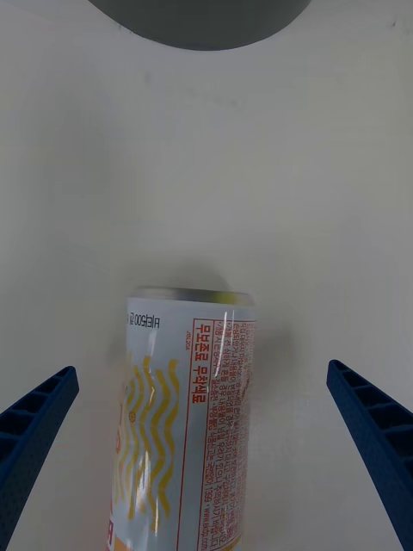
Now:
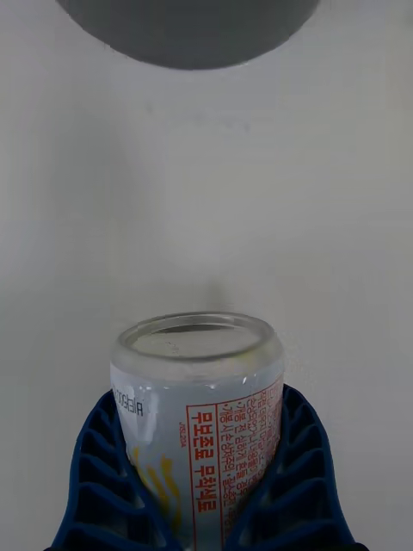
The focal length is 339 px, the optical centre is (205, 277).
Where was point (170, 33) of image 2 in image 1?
[174, 10]
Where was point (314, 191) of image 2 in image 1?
[298, 172]
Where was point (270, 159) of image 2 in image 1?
[259, 139]
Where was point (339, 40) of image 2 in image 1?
[329, 35]
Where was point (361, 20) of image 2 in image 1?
[350, 19]
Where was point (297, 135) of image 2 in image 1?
[285, 119]
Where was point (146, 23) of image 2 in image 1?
out of view
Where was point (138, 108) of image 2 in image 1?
[138, 81]
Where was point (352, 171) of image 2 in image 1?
[333, 157]
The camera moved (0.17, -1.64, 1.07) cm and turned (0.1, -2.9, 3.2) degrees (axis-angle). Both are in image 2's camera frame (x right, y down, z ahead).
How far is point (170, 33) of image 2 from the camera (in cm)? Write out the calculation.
In image 1: (174, 10)
Lens distortion: small
Without the rotation = (174, 10) rotated by (-0.1, 2.9, -3.2) degrees = (177, 14)
Shift in y = 14 − 33 = -19 px
Pixels from centre = 14 − 277 = -263 px
Depth = (focal length × move down − pixels from centre × move ahead) / shift = (339 × (-1.64) − (-263) × 1.07) / (-19) = (-555.96 − (-281.41)) / (-19) = -274.55 / (-19) = 14.5 cm
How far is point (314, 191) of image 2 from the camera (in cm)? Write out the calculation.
In image 1: (298, 172)
Lens distortion: small
Without the rotation = (298, 172) rotated by (-0.1, 2.9, -3.2) degrees = (311, 166)
Shift in y = 166 − 191 = -25 px
Pixels from centre = 166 − 277 = -111 px
Depth = (focal length × move down − pixels from centre × move ahead) / shift = (339 × (-1.64) − (-111) × 1.07) / (-25) = (-555.96 − (-118.77)) / (-25) = -437.19 / (-25) = 17.5 cm
